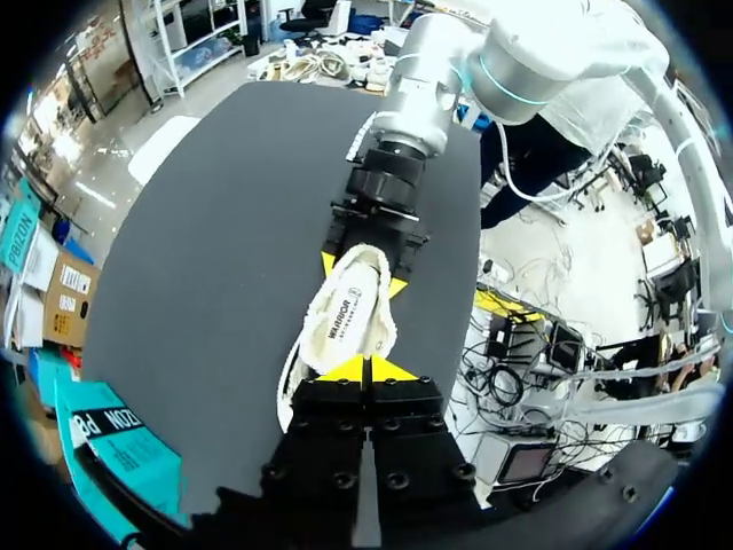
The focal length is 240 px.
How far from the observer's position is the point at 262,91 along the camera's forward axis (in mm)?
468

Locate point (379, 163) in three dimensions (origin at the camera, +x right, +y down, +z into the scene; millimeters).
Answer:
(11, -111, 234)

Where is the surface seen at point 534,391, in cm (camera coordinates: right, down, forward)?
(79.9, 58.7, 85.9)

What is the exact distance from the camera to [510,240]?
1.348m

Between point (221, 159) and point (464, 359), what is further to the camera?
point (464, 359)

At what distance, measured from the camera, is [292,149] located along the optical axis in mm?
398

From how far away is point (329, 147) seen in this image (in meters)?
0.408

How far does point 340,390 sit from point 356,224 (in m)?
0.251

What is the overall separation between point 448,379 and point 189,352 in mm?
373

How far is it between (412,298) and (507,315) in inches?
39.12

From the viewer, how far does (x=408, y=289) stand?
33.4 centimetres

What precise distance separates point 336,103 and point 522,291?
1.367 m

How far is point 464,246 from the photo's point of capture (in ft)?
1.208

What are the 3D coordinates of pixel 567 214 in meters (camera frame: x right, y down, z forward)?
(1.668, -0.463, 1.489)

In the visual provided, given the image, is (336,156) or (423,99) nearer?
(423,99)

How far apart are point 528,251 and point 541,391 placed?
0.901 meters

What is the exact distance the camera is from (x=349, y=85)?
0.928 m

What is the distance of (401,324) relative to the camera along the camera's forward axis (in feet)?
1.041

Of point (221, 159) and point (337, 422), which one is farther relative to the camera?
point (221, 159)

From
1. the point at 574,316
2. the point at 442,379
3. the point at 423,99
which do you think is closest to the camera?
the point at 423,99

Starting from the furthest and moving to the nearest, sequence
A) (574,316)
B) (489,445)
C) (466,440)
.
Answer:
(574,316)
(466,440)
(489,445)

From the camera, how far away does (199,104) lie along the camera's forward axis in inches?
56.18

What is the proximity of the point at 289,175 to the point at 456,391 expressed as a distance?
3.336ft
